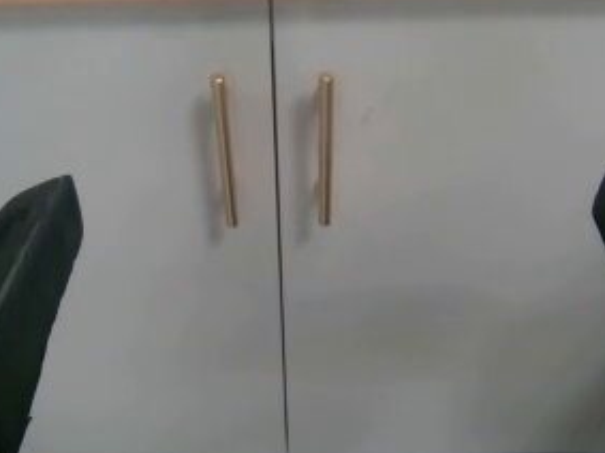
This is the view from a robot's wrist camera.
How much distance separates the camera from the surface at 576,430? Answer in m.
0.918 meters
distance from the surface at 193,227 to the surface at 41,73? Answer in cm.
19.4 centimeters
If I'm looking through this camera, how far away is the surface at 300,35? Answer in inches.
20.4 inches
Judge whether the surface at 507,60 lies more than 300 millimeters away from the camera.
yes
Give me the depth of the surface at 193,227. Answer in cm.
65.2 centimeters
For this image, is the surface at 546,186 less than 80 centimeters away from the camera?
yes
